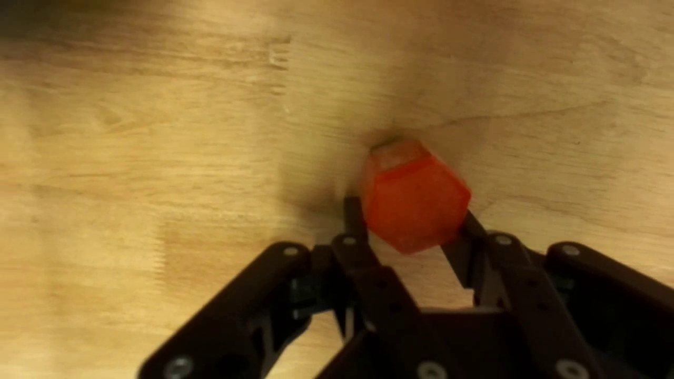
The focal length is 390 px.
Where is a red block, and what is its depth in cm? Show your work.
Pixel: (415, 192)
Edge pixels: (376, 234), (441, 162)
Apparent size = √((441 - 376)² + (234 - 162)²) = 97 px
Physical size ≈ 3.5 cm
Depth = focal length × physical size / apparent size = 390 × 3.5 / 97 = 14.1 cm
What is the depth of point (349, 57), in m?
0.150
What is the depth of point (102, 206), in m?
0.173
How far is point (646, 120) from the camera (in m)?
0.159
